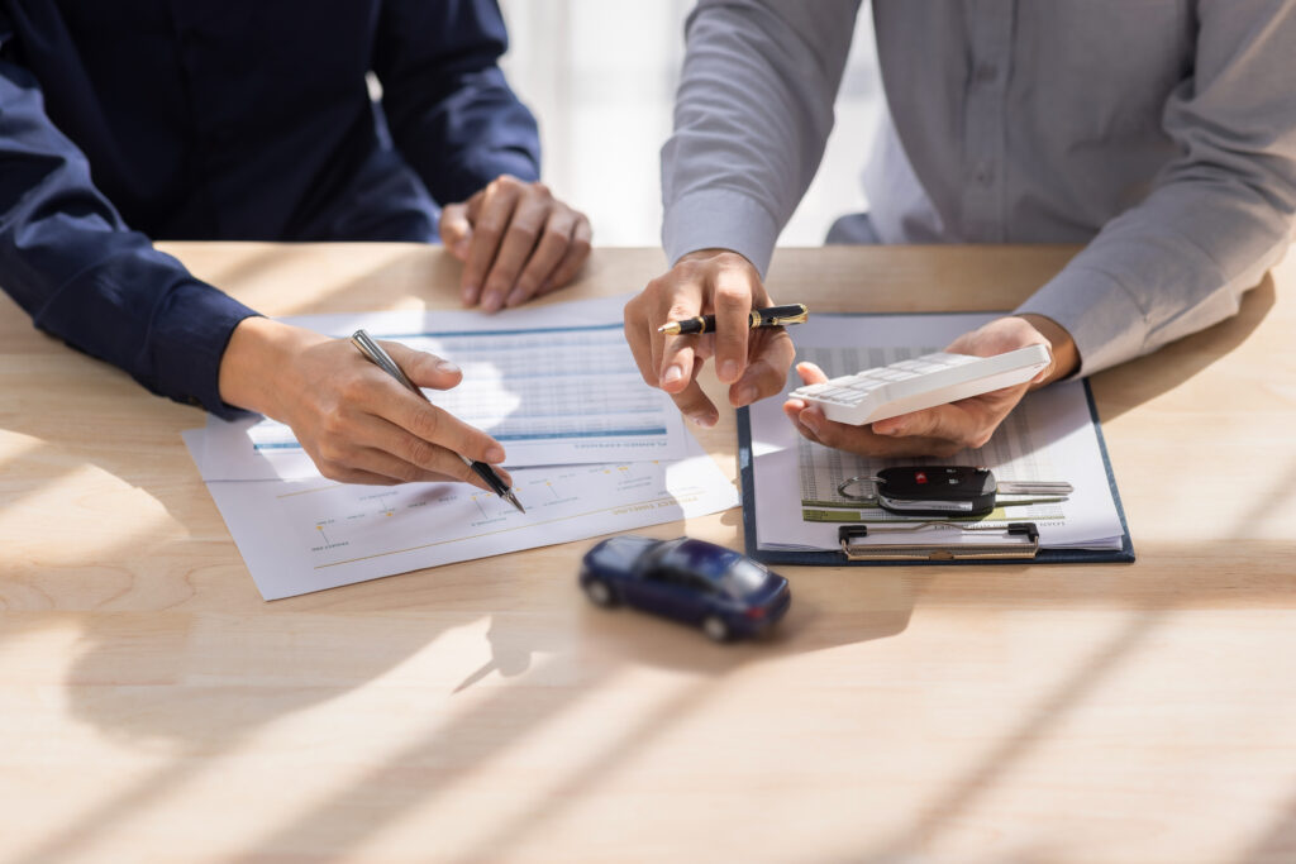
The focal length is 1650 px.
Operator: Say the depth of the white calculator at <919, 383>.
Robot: 0.931 m
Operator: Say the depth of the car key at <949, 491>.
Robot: 0.944 m
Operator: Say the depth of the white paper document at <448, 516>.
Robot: 0.956 m
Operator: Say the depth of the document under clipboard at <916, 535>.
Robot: 0.929 m
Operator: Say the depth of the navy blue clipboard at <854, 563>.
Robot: 0.919 m
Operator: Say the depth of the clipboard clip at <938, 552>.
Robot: 0.918 m
